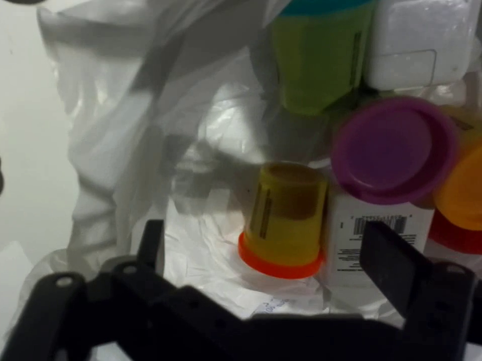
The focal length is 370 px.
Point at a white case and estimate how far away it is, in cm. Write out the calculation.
Position in the image: (421, 45)
Endpoints: (370, 45), (473, 45)
Size in the image = 473 − 370 = 103 px
True size ≈ 4.4 cm
Distance from the camera = focal length × true size / size in the image = 370 × 4.4 / 103 = 15.8 cm
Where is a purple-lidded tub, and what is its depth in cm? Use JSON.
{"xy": [394, 151], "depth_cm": 16.3}
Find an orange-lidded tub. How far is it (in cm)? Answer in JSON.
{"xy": [481, 181], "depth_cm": 16.5}
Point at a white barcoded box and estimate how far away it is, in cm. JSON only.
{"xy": [344, 241], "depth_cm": 21.1}
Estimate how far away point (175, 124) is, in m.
0.213
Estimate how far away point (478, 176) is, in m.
0.164
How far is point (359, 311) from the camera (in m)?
0.238
